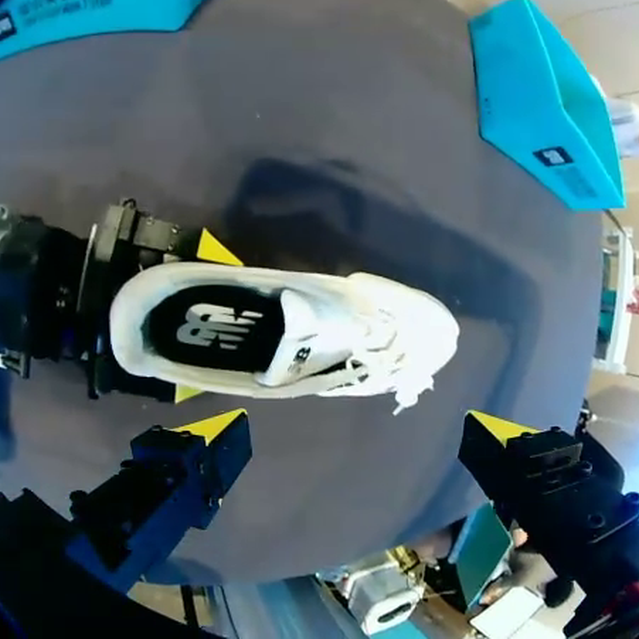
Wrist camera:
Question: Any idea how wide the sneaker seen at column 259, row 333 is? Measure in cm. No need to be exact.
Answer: 7

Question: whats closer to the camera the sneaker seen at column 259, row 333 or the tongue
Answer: tongue

